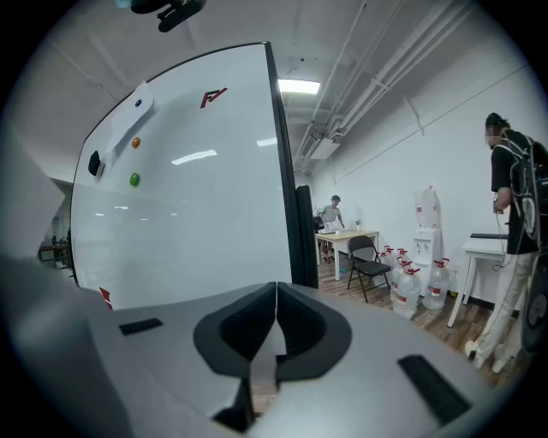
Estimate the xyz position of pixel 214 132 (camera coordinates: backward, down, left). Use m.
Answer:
(-0.209, -0.171, 0.121)

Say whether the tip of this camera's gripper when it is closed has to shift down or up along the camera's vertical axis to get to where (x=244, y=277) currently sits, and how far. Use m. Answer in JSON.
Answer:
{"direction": "down", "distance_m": 0.042}

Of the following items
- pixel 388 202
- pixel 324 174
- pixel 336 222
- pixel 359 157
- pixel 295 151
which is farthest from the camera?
pixel 324 174

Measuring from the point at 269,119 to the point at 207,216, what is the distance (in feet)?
0.70

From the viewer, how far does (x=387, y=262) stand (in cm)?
155.2

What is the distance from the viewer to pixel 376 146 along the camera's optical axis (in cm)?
191.3

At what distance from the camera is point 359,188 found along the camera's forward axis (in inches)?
102.66

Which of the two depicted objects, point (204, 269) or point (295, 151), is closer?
point (204, 269)

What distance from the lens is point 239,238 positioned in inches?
7.91

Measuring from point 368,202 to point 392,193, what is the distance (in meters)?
0.61

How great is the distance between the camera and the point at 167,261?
19.9cm

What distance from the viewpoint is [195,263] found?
199 millimetres

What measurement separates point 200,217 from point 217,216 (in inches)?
1.22

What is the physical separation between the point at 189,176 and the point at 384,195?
108.93 inches

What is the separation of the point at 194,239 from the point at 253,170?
155mm

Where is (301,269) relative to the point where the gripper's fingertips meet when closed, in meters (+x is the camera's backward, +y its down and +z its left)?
(-0.090, 0.026, -0.047)

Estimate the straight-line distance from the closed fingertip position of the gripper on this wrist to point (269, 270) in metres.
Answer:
0.10

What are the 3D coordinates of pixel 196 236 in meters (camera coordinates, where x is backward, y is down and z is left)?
(-0.201, 0.029, 0.138)

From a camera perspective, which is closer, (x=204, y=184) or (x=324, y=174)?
(x=204, y=184)

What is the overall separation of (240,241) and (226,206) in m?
0.06

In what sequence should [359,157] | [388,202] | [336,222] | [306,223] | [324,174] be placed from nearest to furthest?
1. [306,223]
2. [388,202]
3. [359,157]
4. [336,222]
5. [324,174]

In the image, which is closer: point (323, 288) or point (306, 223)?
point (306, 223)

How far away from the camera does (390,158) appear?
5.433 feet

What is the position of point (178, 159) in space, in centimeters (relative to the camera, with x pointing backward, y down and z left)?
(-20.7, -12.0, 19.5)

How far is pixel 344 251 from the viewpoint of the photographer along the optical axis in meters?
3.18

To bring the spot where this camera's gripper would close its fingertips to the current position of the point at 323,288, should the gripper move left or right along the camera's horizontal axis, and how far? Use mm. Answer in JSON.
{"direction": "right", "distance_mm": 790}

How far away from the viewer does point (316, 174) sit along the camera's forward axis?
481.6cm
